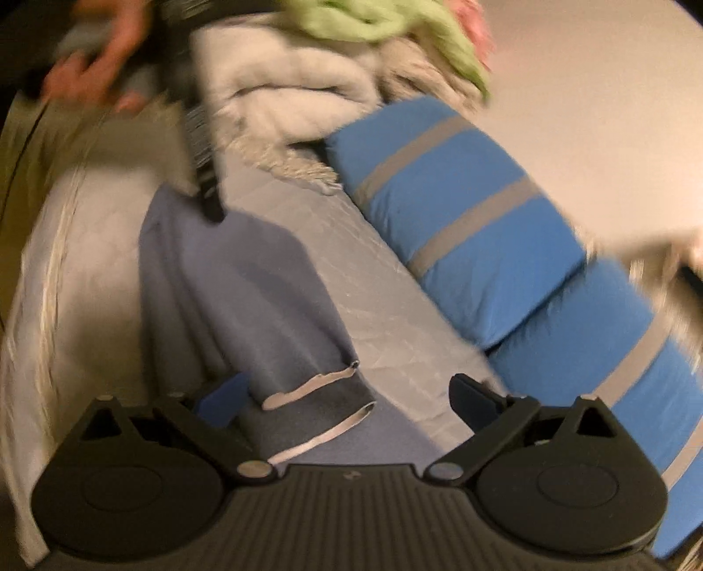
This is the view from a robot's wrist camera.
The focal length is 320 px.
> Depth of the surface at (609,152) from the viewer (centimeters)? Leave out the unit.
66.5
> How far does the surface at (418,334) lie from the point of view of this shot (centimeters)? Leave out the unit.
40.8
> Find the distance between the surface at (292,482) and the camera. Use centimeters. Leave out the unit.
5.3
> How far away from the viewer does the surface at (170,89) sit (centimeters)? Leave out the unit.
13.6
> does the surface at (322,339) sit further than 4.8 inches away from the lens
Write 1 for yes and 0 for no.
1
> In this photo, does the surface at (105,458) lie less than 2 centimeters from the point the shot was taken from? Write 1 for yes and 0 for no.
0
